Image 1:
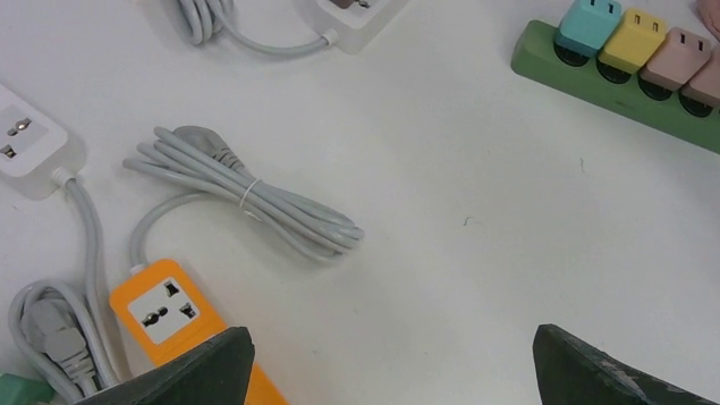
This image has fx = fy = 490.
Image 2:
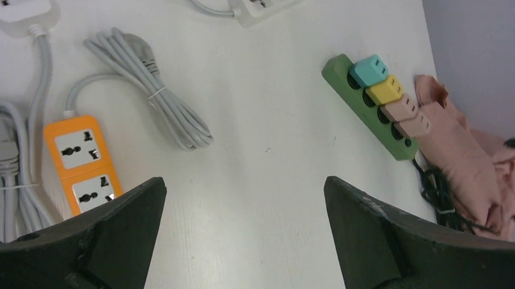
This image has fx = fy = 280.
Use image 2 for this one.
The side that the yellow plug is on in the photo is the left.
